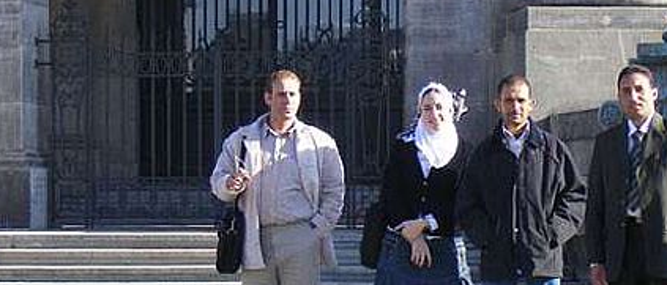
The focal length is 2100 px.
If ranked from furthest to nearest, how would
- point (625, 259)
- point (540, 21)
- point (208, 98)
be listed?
point (208, 98), point (540, 21), point (625, 259)

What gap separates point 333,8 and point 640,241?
14755 millimetres

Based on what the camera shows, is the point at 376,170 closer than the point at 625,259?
No

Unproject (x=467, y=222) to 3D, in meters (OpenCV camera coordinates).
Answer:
(0.65, 0.39, 10.12)

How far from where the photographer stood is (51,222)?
1986cm

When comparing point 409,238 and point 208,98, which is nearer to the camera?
point 409,238

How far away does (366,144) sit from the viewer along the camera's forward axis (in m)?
22.1

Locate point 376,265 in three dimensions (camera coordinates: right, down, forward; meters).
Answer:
(0.21, 0.60, 10.18)

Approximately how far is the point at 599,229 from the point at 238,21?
49.5ft

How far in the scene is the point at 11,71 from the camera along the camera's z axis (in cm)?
1935

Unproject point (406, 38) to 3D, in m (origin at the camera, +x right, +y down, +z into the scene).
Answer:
(0.66, -0.95, 19.07)

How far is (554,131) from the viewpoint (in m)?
16.7

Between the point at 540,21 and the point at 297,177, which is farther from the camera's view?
the point at 540,21

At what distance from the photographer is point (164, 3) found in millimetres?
25059

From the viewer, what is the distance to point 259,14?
24.6 meters

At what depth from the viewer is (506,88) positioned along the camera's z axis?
402 inches

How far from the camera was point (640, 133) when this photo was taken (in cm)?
986

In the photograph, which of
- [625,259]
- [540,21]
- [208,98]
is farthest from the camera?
[208,98]

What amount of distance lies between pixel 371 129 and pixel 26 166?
4.61m

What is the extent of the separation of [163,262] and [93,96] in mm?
4269

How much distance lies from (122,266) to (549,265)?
23.3 feet

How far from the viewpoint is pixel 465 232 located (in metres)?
10.2

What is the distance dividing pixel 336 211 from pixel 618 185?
58.1 inches
